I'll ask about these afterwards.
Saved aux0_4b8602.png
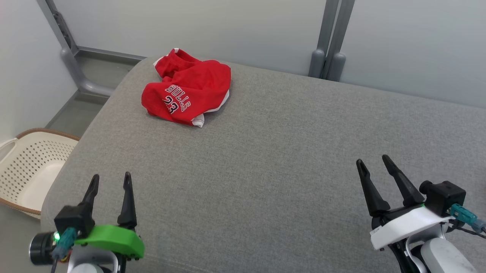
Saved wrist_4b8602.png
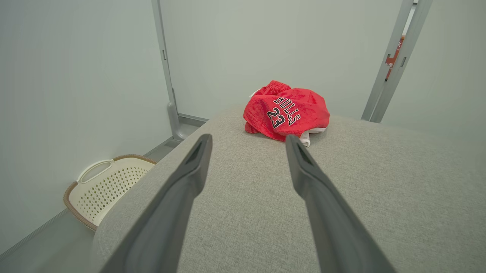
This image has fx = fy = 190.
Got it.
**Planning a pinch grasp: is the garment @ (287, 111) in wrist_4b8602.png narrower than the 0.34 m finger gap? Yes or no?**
Yes.

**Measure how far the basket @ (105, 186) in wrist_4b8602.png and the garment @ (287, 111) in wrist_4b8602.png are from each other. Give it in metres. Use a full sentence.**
The distance of the basket @ (105, 186) in wrist_4b8602.png from the garment @ (287, 111) in wrist_4b8602.png is about 0.667 m.

